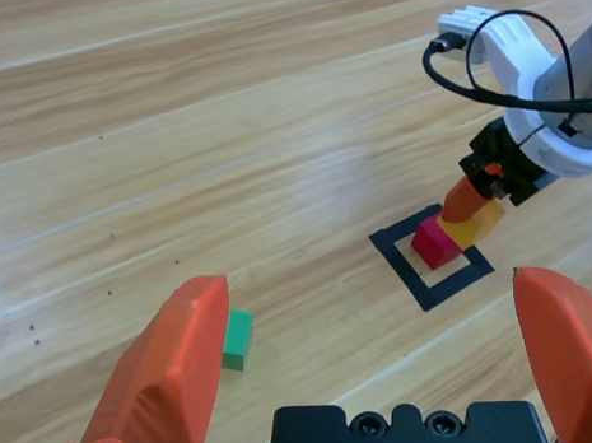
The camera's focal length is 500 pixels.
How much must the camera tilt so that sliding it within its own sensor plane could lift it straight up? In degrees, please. 55 deg
